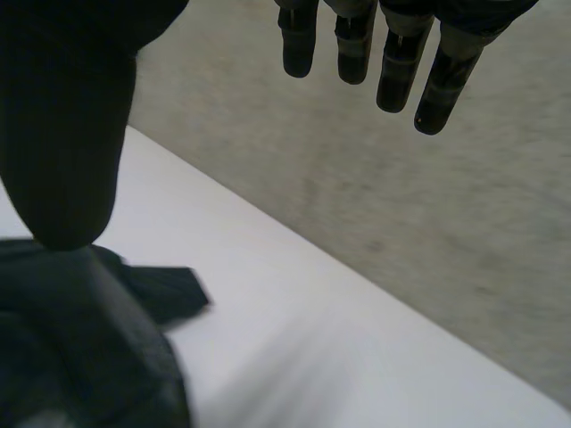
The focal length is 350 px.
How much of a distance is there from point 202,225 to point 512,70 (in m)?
0.606

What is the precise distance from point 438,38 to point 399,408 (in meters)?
0.590

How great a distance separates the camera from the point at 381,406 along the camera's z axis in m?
0.458

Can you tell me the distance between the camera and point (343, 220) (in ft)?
2.434

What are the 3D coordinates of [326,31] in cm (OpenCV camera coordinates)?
(8.8, -35.6, 69.2)

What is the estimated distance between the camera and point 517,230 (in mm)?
597

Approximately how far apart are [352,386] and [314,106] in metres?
0.524

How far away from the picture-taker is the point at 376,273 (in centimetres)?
72.6

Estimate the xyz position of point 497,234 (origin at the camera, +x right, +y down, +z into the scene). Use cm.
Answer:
(37.7, 4.0, 61.2)

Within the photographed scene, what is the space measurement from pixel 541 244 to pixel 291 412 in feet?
1.612

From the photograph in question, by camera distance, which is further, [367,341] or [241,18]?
[241,18]

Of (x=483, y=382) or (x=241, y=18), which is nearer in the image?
(x=483, y=382)

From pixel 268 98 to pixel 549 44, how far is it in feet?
1.652

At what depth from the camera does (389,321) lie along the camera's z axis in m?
0.632

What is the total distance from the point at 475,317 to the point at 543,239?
183 mm

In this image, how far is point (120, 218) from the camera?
0.645m

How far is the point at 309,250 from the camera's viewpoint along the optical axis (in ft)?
2.458

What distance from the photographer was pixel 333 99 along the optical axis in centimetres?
71.0

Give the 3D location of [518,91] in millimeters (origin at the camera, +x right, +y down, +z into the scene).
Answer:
(383, -194, 564)

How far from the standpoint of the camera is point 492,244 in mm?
618
